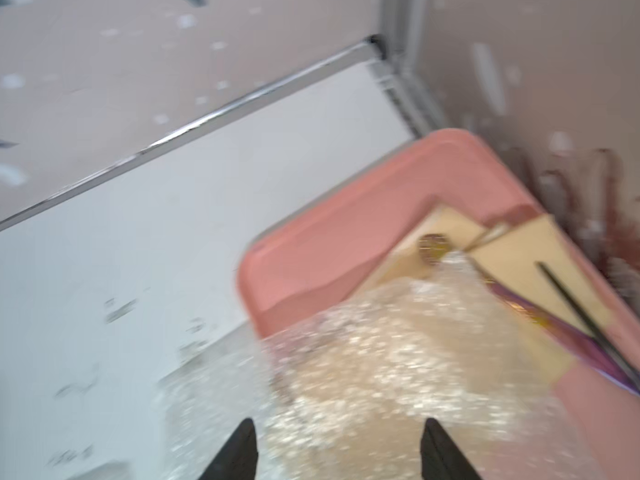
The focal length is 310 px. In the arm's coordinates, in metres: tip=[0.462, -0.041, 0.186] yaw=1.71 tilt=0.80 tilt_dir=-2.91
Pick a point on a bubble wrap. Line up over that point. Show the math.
Bubble wrap: at (410, 354)
Spot straight below the gripper: (357, 399)
Gap right in the image ≈ 0.044 m
Gap up in the image ≈ 0.031 m
Image right, in the arm's axes = (cos(yaw), sin(yaw)) = (cos(1.71), sin(1.71)) = (-0.139, 0.990)
Image up, in the arm's axes = (-sin(yaw), cos(yaw)) = (-0.990, -0.139)
Move = gap right × image right + gap up × image up = 0.044 × (-0.139, 0.990) + 0.031 × (-0.990, -0.139) = (-0.037, 0.039) m
Target = tip + move = (0.462, -0.041) + (-0.037, 0.039) = (0.425, -0.002) m
Length of the move = √((-0.037)² + 0.039²) = 0.054 m
Lined up before moving (within 0.02 m)? 0.054 ≥ 0.02, so no
